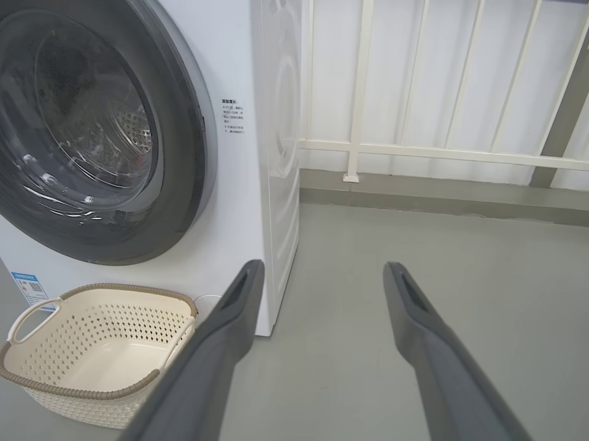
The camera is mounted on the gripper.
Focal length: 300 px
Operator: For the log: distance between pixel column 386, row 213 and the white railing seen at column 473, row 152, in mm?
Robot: 393 mm
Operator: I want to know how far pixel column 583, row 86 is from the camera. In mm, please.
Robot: 962 mm
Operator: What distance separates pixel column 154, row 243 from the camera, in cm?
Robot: 48.7 cm
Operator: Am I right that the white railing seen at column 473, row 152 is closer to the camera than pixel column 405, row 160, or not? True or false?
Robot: true
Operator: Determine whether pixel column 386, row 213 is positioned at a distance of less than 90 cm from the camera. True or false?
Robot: false
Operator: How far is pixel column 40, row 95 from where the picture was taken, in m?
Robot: 0.507 m
